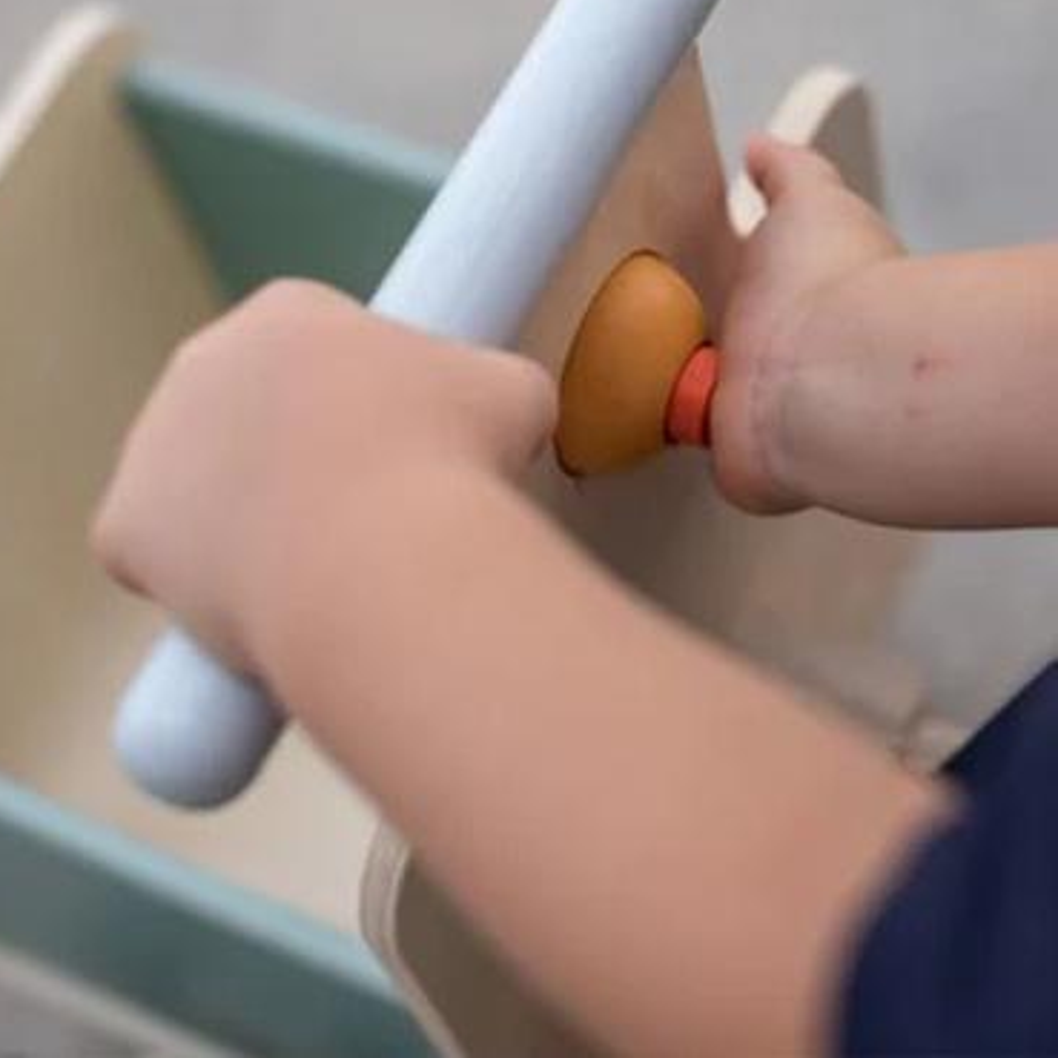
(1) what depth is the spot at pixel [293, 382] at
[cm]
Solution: About 62.1 cm.
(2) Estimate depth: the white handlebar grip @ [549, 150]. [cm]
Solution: About 64.6 cm.
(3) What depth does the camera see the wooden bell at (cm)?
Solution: About 70.1 cm.
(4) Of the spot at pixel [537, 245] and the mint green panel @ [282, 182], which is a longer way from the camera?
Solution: The mint green panel @ [282, 182].
